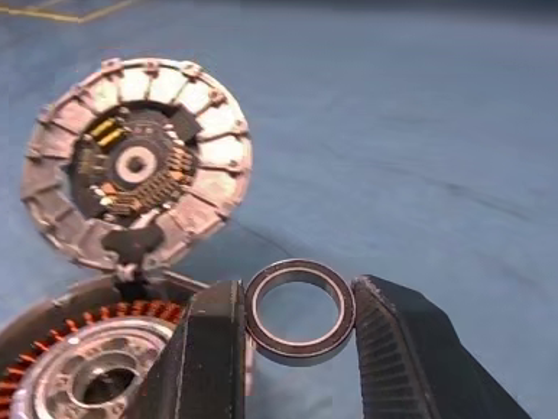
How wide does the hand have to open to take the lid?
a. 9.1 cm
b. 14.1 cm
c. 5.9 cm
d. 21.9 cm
a.
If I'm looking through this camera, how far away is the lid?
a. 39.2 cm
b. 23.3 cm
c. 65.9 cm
b.
